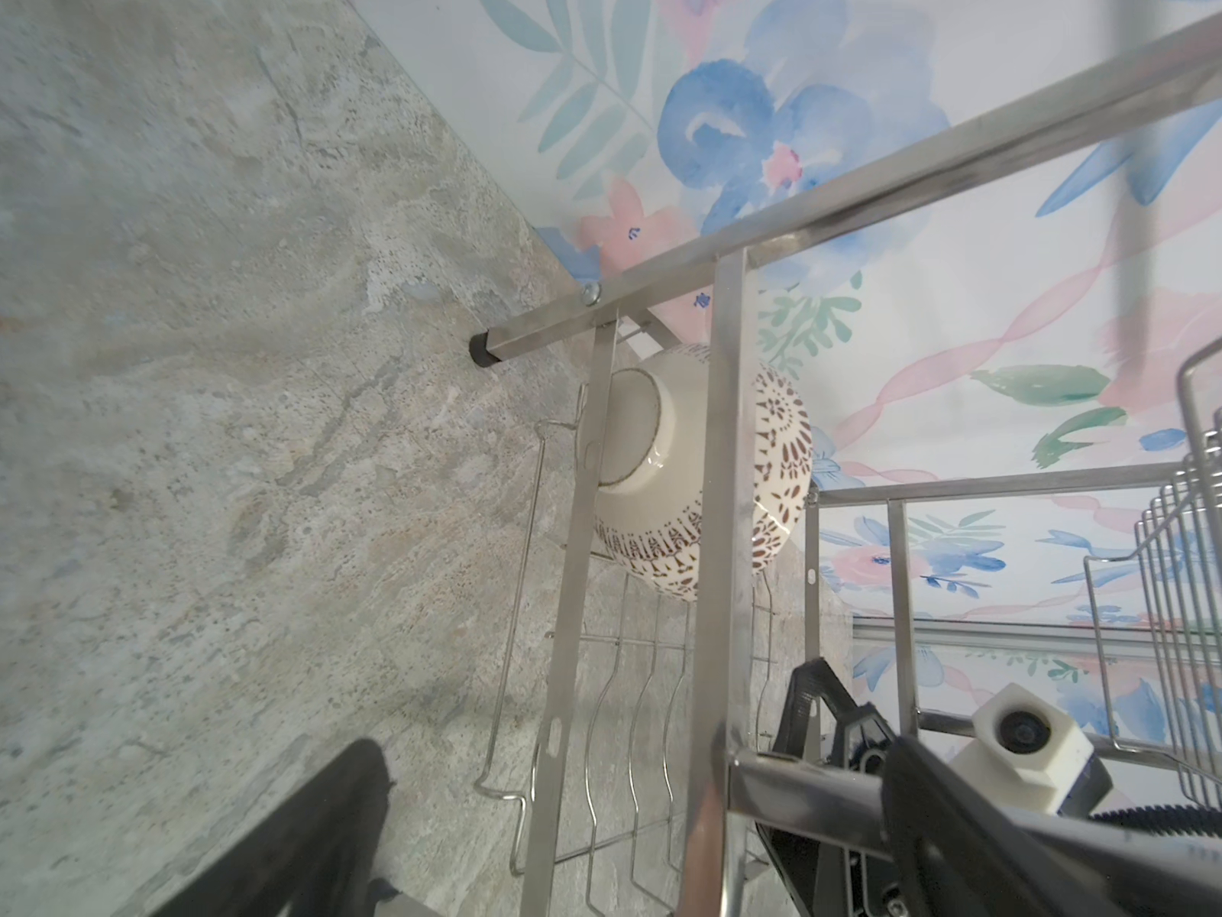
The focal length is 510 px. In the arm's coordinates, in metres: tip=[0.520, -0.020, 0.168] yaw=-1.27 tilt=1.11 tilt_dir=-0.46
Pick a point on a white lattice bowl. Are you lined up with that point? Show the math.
White lattice bowl: at (650, 494)
Spot straight below the gripper: (276, 690)
Error right in the picture ≈ 0.080 m
Error up in the picture ≈ 0.065 m
Picture right, in the arm's axes = (cos(yaw), sin(yaw)) = (cos(-1.27), sin(-1.27)) = (0.296, -0.955)
Picture up, in the arm's axes = (-sin(yaw), cos(yaw)) = (0.955, 0.296)
Move = error right · picture right + error up · picture up = 0.080 · (0.296, -0.955) + 0.065 · (0.955, 0.296) = (0.086, -0.057) m
Goal = tip + move = (0.520, -0.020) + (0.086, -0.057) = (0.606, -0.077) m
Length of the move = √(0.086² + (-0.057)²) = 0.103 m
Lined up (within 0.02 m)? 0.103 ≥ 0.02, so no
